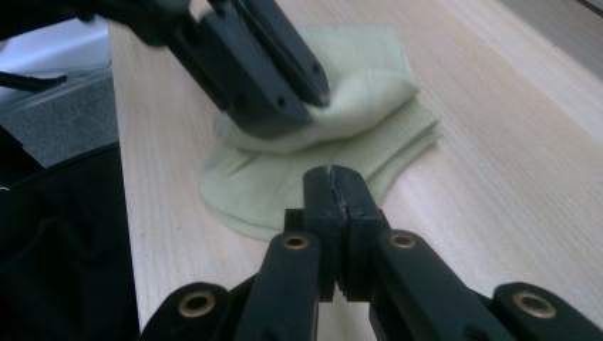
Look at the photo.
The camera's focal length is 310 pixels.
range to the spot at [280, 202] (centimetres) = 12.9
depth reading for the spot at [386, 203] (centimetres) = 12.3
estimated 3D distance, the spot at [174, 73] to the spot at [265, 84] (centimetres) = 11.5
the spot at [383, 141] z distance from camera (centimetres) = 13.2
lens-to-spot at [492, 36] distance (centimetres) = 16.0
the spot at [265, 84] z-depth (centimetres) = 8.5
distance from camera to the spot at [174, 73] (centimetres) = 17.6
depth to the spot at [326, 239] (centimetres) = 6.5
